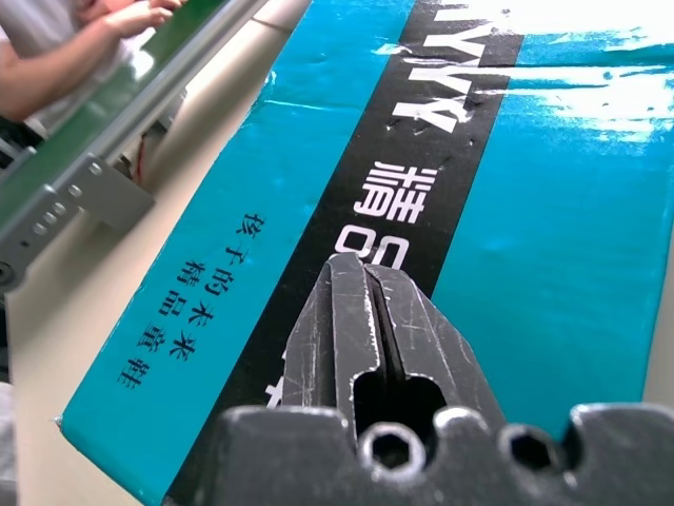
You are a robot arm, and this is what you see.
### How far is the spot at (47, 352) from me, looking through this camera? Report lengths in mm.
About 323mm from the camera.

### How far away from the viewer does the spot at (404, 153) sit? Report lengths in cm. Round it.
Close to 13cm.

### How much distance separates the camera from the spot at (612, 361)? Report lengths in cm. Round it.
9cm, roughly.

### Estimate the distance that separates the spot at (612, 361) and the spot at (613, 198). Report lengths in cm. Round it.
I get 4cm.

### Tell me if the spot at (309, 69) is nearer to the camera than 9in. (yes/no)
Yes

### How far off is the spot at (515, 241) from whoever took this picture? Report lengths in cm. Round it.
The depth is 11cm.

